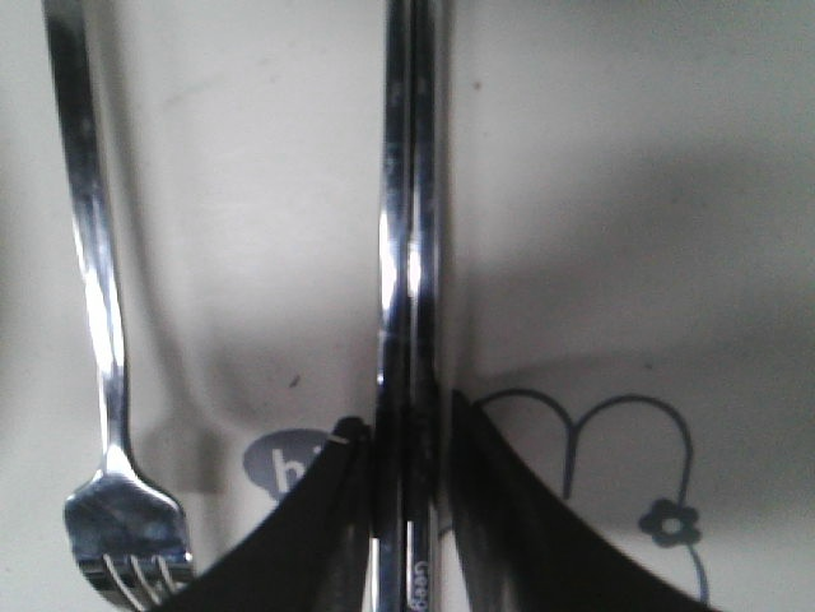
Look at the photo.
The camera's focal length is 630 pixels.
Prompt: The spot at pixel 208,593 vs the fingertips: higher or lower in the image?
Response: The spot at pixel 208,593 is lower in the image.

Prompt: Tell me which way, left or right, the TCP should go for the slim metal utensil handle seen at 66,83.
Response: Left, as far as I can tell.

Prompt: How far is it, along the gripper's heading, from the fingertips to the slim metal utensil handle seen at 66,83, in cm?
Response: Still 1.7cm.

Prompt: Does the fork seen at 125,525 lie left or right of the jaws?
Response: It's left for the fork seen at 125,525.

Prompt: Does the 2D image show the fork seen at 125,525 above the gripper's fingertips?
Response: No.

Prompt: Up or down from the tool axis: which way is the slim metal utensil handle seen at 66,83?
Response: It's up in the gripper's frame.

